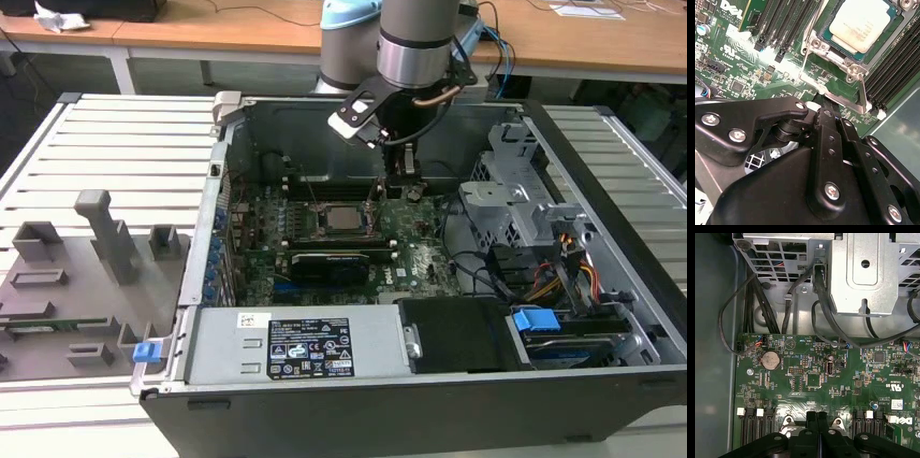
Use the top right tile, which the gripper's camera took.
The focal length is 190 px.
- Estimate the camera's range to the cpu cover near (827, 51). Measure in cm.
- About 17.9 cm.
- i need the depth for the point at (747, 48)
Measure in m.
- About 0.185 m.
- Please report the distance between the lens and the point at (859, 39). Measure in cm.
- About 16.8 cm.
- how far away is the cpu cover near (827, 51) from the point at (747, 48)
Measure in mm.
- About 79 mm.
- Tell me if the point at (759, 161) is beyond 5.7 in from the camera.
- Yes.
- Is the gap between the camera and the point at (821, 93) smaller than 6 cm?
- No.
